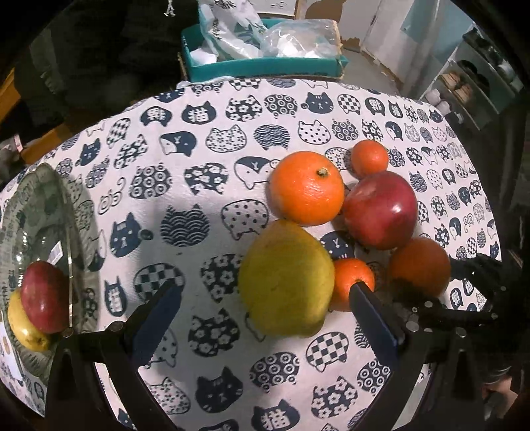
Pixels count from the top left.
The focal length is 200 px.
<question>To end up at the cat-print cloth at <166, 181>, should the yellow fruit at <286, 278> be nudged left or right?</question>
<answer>Left.</answer>
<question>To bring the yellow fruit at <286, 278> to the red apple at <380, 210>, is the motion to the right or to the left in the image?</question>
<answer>Right.</answer>
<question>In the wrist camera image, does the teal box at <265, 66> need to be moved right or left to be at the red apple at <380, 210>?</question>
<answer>Right.</answer>
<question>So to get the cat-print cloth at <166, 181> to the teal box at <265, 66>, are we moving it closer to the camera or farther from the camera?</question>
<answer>Farther.</answer>
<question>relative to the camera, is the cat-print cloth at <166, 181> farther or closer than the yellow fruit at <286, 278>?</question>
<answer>Farther.</answer>
